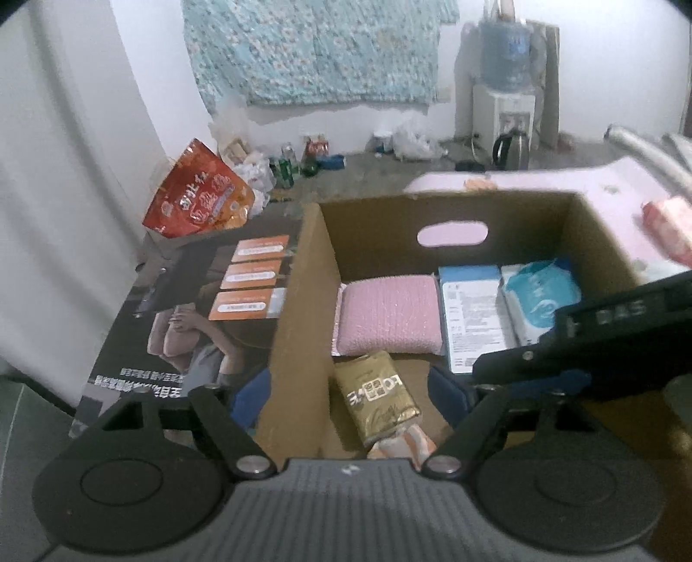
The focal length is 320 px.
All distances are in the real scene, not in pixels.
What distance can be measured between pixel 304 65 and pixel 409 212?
55.72 inches

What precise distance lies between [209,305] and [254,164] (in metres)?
1.205

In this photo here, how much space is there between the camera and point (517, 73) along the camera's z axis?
113.5 centimetres

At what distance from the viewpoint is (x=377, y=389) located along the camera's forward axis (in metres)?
0.256

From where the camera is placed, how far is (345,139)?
1.598 meters

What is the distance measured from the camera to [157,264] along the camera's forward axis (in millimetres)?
578

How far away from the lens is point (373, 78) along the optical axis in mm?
1350

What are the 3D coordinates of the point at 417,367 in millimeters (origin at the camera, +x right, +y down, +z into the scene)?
(65, 68, 298)

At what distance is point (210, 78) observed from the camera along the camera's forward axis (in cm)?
123.8

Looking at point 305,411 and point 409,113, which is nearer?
point 305,411

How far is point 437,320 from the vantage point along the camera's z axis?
11.71 inches

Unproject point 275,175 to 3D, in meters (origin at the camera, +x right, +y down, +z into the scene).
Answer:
(-0.373, -0.606, 1.534)

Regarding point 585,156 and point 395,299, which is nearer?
point 395,299

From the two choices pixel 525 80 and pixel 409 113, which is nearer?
pixel 525 80

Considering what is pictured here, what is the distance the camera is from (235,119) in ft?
4.656

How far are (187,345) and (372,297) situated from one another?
28.8cm

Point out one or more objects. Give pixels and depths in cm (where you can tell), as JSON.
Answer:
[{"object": "cardboard box", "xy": [302, 303], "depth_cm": 24.1}, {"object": "white-and-blue flat pack", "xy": [473, 320], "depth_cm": 29.1}, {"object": "orange-striped cloth", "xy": [401, 445], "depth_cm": 22.0}, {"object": "gold packet", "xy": [376, 395], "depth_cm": 25.2}, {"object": "red-and-white pack", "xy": [668, 225]}, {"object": "red snack bag", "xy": [199, 195], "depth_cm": 115.5}]

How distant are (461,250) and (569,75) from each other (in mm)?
1824
